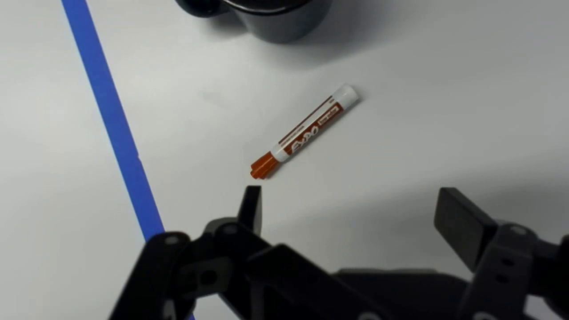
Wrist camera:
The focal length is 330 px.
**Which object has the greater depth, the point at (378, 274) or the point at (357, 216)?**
the point at (357, 216)

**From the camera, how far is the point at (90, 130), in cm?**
32 cm

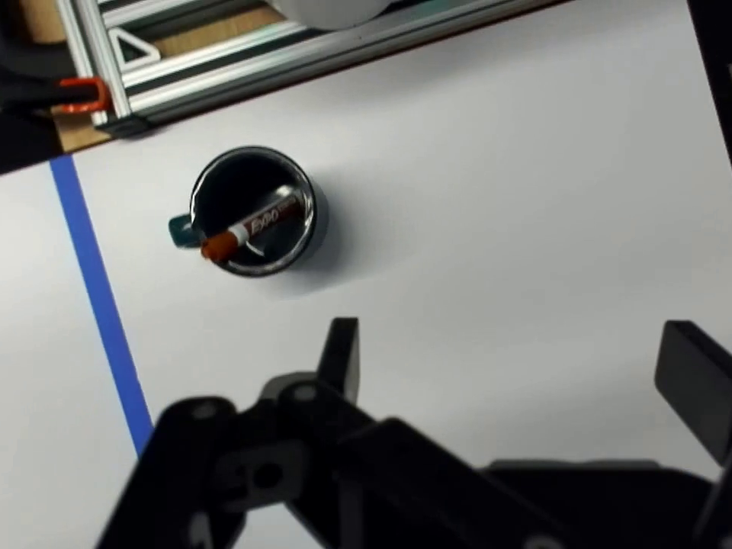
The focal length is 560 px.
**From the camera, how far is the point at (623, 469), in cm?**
9 cm

